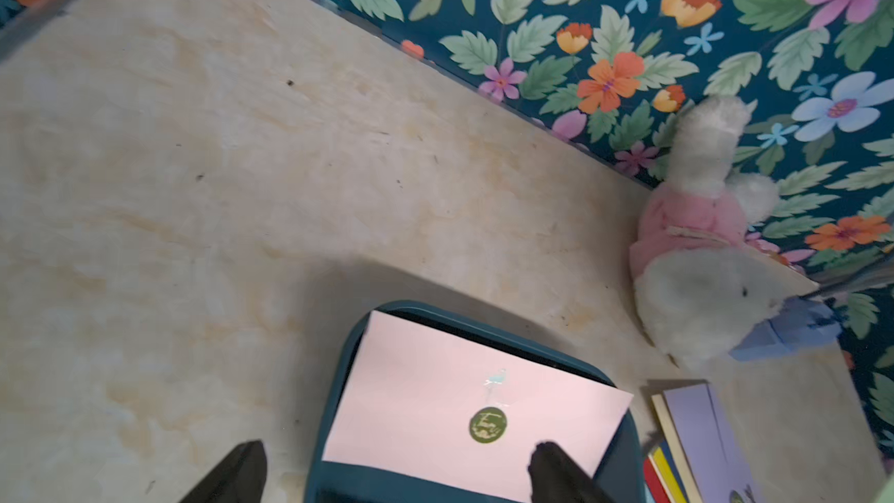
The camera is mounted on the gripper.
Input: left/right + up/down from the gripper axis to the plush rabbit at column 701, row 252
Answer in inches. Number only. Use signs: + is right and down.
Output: 11.7, 2.3
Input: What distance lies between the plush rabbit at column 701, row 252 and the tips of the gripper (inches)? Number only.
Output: 15.4
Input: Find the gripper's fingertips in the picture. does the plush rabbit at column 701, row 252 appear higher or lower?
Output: higher
